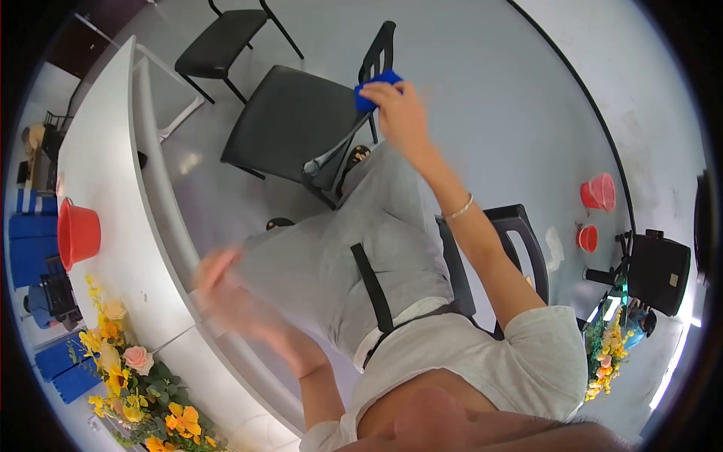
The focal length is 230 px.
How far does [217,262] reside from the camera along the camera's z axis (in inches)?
6.81

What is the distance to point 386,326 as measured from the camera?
1.447 ft

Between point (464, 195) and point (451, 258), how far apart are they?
36.4 cm

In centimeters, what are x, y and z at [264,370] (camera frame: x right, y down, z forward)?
(-25.3, 38.5, 50.4)

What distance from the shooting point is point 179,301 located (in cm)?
35.6

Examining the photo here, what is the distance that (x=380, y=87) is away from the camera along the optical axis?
1.051ft

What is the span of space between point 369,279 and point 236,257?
406mm

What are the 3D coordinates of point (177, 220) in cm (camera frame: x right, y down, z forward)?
(-49.3, -2.0, 49.6)

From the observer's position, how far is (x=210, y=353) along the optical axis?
0.36 metres

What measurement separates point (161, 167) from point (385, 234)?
0.70 m

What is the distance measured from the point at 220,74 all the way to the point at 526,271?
3.811 feet

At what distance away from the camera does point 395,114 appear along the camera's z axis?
0.31m

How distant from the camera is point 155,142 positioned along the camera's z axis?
0.49 meters

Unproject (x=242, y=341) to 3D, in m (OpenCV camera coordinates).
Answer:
(-0.294, 0.290, 0.490)

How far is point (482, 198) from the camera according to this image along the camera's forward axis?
1.53 meters

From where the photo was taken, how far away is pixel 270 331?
230 mm

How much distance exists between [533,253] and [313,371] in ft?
1.58
